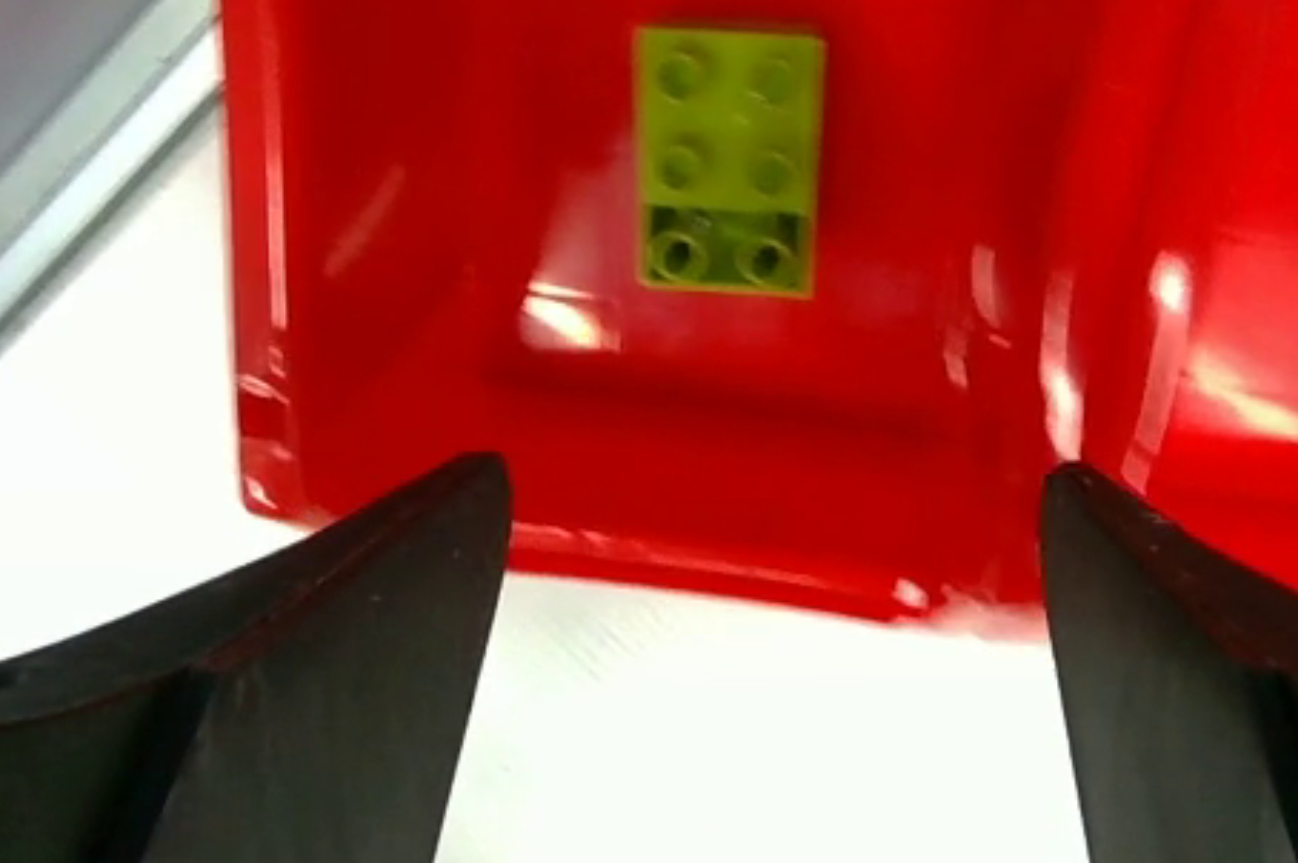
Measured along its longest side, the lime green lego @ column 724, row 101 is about two inches.
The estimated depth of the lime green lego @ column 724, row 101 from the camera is eight inches.
